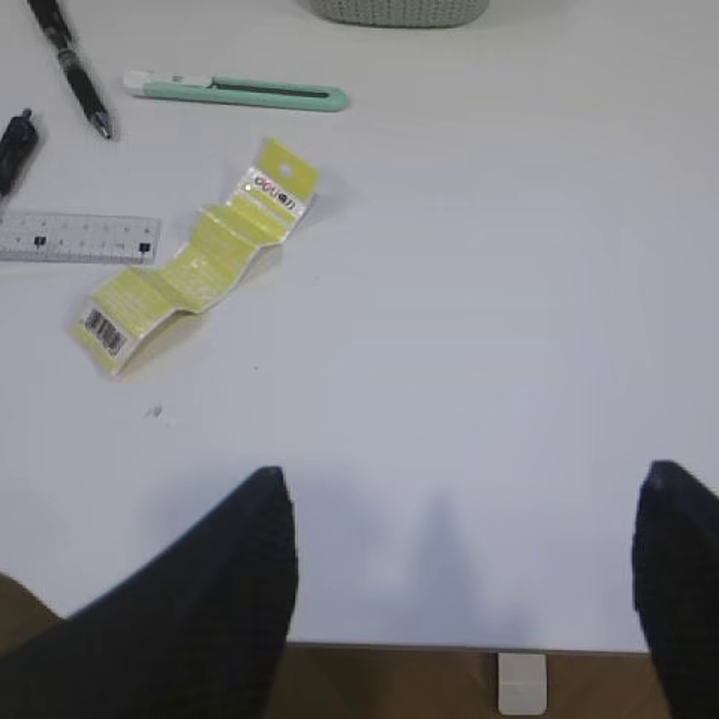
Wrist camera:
Operator: To narrow the gap between the ruler near (18, 235) and the mint-green knife near (193, 89) by nudging only the mint-green knife near (193, 89), which side of the mint-green knife near (193, 89) do you touch, right or left, in the camera's view?
[A] right
[B] left
Robot: A
Operator: Would the right arm have the shorter reach to the ruler near (18, 235), if arms stood at the photo's left and right edges?
[A] yes
[B] no
Robot: B
Operator: In a coordinate system for this image where y increases upward, would the ruler near (18, 235) get a lower y value than the mint-green knife near (193, 89)?
[A] no
[B] yes
Robot: B
